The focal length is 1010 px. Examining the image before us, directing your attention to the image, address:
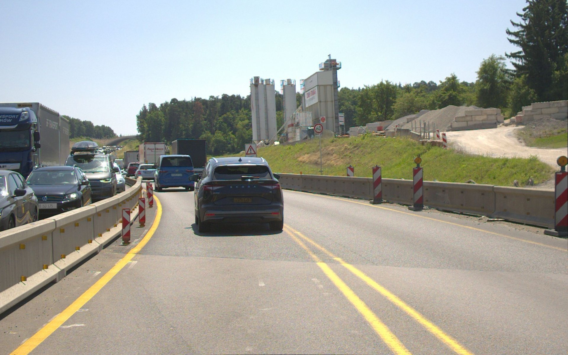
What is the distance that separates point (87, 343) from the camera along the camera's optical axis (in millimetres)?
8742

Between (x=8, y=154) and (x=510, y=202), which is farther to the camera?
(x=8, y=154)

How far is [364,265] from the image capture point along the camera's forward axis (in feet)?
48.1

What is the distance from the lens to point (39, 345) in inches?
342

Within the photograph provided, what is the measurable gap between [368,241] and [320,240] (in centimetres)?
94

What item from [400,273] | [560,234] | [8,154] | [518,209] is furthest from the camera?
[8,154]

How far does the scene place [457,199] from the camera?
27510 millimetres

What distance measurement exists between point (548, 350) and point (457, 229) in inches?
529

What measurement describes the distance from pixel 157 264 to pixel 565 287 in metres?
6.27

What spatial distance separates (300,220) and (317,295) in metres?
13.5

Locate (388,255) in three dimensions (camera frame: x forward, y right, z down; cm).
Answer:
(1607, 169, 129)

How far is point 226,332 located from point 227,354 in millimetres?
1137

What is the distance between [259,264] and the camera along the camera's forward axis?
49.7ft

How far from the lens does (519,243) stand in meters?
17.8

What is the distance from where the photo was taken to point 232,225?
20509mm

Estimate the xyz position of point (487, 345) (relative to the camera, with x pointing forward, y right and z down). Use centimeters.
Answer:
(835, 169, 140)

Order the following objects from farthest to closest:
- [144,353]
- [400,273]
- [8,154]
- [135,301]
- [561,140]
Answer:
1. [561,140]
2. [8,154]
3. [400,273]
4. [135,301]
5. [144,353]

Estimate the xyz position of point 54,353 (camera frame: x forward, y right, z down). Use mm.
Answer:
(8350, -1871, 1474)

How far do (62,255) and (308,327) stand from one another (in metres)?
5.24

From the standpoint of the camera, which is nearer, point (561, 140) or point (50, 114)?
point (50, 114)

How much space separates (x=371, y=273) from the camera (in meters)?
13.7

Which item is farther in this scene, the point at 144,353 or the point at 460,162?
the point at 460,162

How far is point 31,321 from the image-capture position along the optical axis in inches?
396
